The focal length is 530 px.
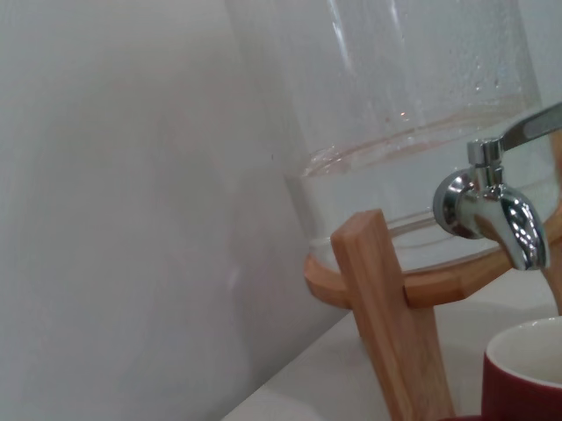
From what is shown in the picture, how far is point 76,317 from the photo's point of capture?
33.1 cm

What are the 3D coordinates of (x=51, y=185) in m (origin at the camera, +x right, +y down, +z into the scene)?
(-0.134, -0.016, 0.323)

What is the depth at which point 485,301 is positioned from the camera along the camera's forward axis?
42.7cm

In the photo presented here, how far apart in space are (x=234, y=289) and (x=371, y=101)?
0.20m

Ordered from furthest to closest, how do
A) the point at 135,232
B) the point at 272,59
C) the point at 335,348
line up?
1. the point at 335,348
2. the point at 135,232
3. the point at 272,59

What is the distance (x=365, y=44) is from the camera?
275 mm

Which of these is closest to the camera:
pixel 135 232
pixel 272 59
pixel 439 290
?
pixel 439 290

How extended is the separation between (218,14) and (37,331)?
26.4cm

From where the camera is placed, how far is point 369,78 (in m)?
0.28

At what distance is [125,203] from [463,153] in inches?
8.51

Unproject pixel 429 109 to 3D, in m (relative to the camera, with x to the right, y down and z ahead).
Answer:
(0.076, -0.051, 0.265)

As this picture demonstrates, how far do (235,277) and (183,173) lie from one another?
0.09 meters

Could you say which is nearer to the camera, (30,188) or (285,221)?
(30,188)

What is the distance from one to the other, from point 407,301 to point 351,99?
0.11 meters

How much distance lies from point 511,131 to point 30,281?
26.6cm

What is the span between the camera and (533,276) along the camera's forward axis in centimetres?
43.8

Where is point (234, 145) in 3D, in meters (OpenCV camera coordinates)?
(-0.032, -0.054, 0.423)

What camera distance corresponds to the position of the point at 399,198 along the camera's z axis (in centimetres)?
26.5

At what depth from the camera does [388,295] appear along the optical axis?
0.808ft

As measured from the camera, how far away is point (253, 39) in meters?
0.31

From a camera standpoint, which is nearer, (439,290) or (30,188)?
(439,290)

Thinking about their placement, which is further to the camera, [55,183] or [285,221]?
[285,221]

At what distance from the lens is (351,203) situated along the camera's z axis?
0.28 metres
